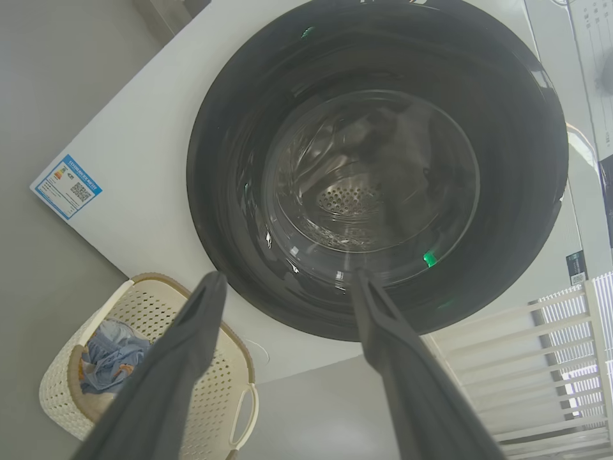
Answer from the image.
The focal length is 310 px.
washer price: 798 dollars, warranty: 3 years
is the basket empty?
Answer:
no, there's some cloth in it.
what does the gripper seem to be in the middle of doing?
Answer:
it looks like it's doing a laundry job at the washing machine.
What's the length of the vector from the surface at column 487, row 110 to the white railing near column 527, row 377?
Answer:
1823 mm
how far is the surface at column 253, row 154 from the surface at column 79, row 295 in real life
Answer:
352 mm
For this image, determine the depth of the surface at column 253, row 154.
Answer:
386 mm
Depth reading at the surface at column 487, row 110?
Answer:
349 mm
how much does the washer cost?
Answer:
798 dollars
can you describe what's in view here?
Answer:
a white front-loading washing machine with a big dark round door fills most of the view, seen at a tilt. a cream basket with some blue and tan cloth in it sits at the lower left, and a white slatted rack is at the lower right. two dark gripper fingers reach in from the bottom edge.
